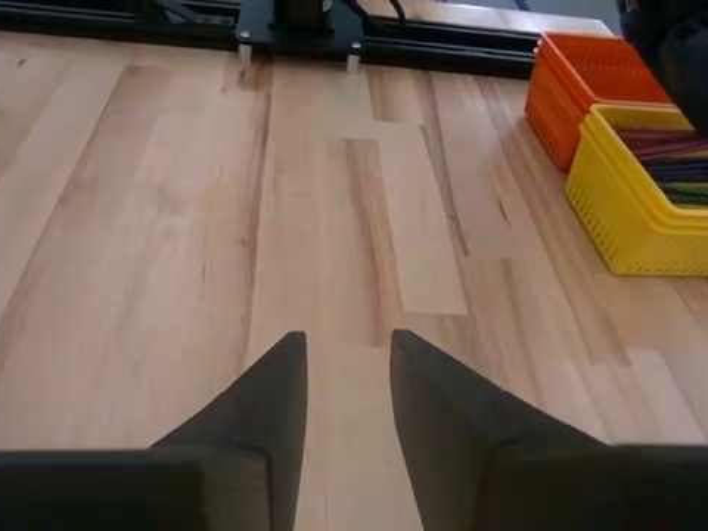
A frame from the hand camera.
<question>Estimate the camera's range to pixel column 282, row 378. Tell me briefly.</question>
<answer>Measured from the camera, pixel column 282, row 378 is 77 mm away.</answer>
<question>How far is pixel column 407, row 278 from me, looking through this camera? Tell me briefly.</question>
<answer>The distance between the lens and pixel column 407, row 278 is 318 mm.</answer>
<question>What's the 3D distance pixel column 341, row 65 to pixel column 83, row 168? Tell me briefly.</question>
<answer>From pixel column 341, row 65 to pixel column 83, row 168 it is 274 mm.</answer>
